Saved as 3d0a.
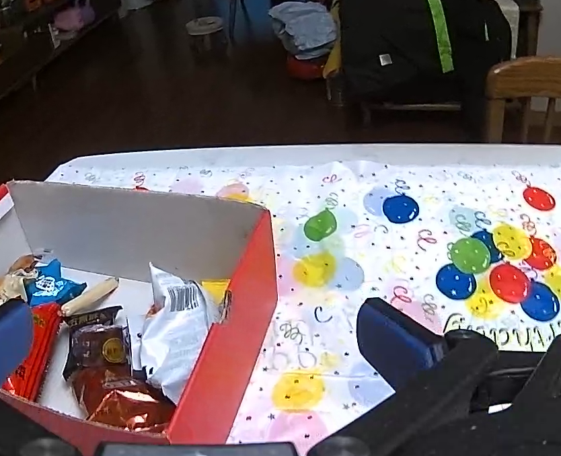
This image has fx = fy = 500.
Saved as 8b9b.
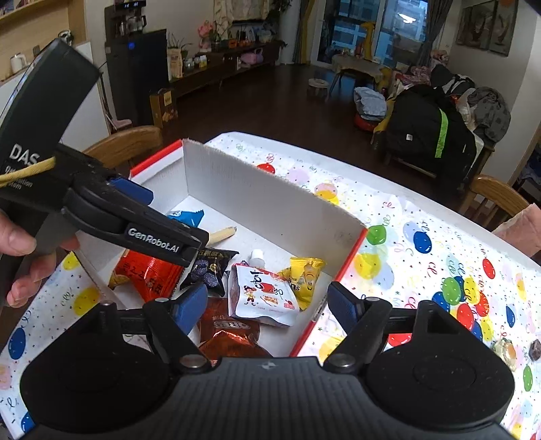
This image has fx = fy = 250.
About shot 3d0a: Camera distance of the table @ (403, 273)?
Roughly 0.480 metres.
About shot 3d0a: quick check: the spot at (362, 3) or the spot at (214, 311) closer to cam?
The spot at (214, 311).
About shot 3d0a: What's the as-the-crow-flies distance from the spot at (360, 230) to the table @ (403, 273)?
Roughly 0.078 metres.
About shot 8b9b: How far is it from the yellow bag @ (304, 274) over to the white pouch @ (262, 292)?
Roughly 0.060 metres.
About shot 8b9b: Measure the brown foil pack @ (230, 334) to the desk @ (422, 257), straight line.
Roughly 0.330 metres.
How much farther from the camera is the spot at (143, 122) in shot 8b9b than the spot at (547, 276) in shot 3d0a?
1.467 metres.
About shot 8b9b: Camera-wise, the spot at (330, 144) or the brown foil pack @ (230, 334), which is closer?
The brown foil pack @ (230, 334).
